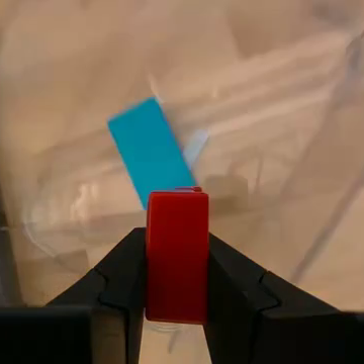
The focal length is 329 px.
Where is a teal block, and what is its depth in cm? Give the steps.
Pixel: (149, 151)
Edges: (124, 164), (176, 140)
Size in pixels = √((176 − 124)² + (164 − 140)²) = 57 px
Real size ≈ 3.6 cm
Distance from the camera = focal length × real size / size in pixels = 329 × 3.6 / 57 = 20.8 cm
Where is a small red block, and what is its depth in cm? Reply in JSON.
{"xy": [177, 227], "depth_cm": 8.6}
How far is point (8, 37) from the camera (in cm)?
25.0
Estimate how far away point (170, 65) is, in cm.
22.1
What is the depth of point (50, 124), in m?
0.241
